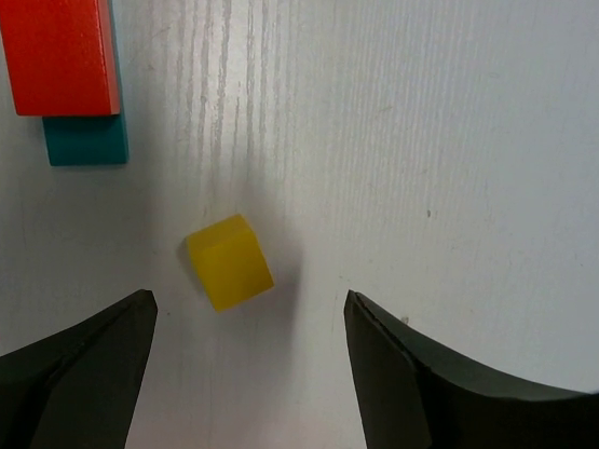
<question>Is the red bar close enough for the gripper's fingertips, given they can travel 210 millimeters at most?
A) Yes
B) No</question>
<answer>A</answer>
<question>select one, left or right: which side of the red bar is the yellow cube near (227, 258) on in the picture?
A) right
B) left</question>
<answer>A</answer>
<question>From the red bar, is the yellow cube near (227, 258) down or up in the frame?
A) down
B) up</question>
<answer>A</answer>
